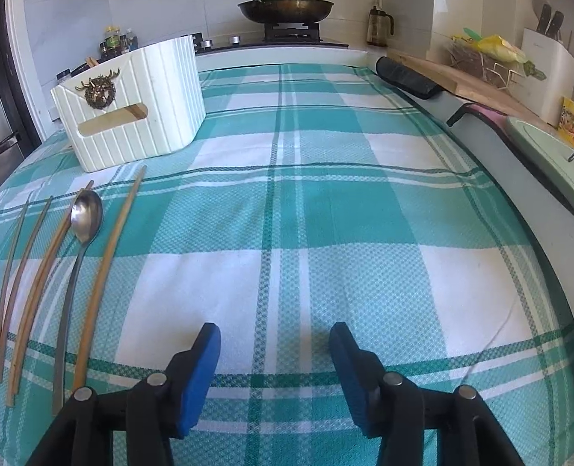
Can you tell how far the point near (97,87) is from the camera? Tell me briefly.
I'd say 17.9 centimetres.
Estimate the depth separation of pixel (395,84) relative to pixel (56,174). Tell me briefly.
Pixel (395,84) sits 12.7 centimetres further back.
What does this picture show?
It shows a robot gripper over a teal and white checked tablecloth in a kitchen, with a spoon, wooden sticks and a white container on the left.
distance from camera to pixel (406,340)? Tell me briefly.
Pixel (406,340) sits about 11.5 centimetres away.
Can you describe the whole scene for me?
A table covered with a teal and white checked cloth fills most of the view, with two black gripper fingers at the bottom edge. On the left are a spoon, several chopstick-like wooden sticks and a white ribbed container with a dark antlered decoration on its front. A dark wok on a stove and other kitchen items are visible in the background.
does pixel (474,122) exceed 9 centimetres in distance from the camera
yep
